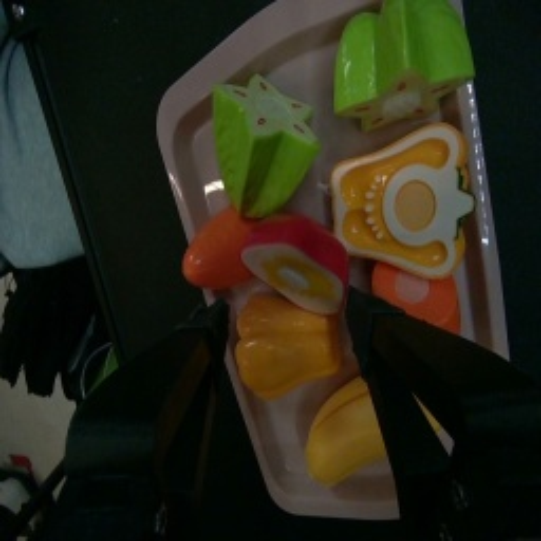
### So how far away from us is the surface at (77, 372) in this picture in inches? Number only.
27.7

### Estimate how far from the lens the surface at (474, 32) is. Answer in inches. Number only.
5.8

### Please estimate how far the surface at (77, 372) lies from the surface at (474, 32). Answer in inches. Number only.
31.3

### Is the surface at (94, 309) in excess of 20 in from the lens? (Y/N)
Y

